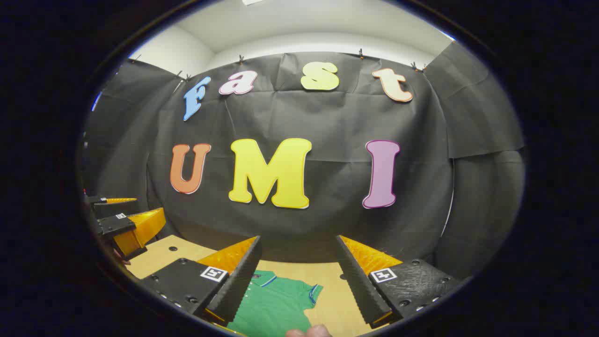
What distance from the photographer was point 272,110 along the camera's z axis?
2.134ft

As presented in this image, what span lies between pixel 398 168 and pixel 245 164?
0.648 metres

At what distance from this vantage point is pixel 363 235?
1.862 feet

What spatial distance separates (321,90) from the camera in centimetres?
66.0

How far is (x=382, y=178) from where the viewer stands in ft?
1.742

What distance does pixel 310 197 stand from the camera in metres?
0.568

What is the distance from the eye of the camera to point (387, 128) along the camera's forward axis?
58.4 cm

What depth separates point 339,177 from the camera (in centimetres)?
56.2

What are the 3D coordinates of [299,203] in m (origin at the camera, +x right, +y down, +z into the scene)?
(-0.005, 0.137, 0.567)

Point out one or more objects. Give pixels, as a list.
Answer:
- shirt [273, 304]

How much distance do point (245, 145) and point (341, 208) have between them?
1.655ft

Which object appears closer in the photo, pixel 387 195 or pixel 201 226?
pixel 387 195

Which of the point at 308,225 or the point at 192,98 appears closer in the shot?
the point at 308,225

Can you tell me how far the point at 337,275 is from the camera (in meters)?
0.504

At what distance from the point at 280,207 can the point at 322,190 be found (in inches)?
7.03

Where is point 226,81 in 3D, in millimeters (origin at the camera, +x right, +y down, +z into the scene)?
(-497, -693, 727)

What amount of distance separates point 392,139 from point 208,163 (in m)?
0.874
